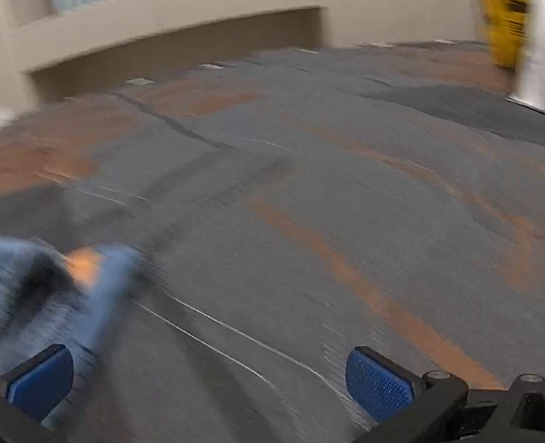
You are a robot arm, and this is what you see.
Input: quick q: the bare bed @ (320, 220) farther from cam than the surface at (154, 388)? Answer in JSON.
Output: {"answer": true}
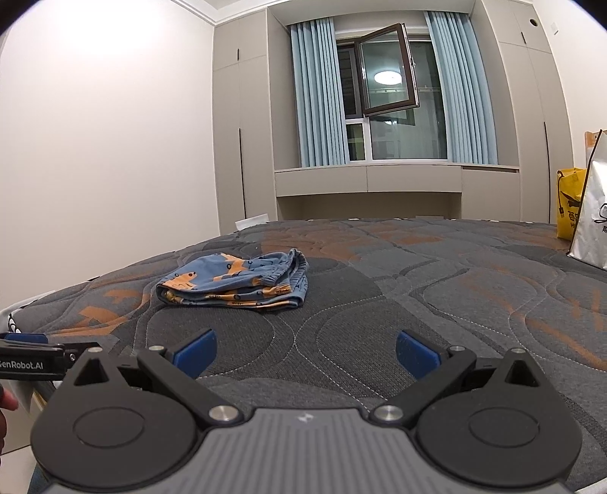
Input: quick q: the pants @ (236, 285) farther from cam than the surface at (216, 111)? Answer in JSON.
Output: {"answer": false}
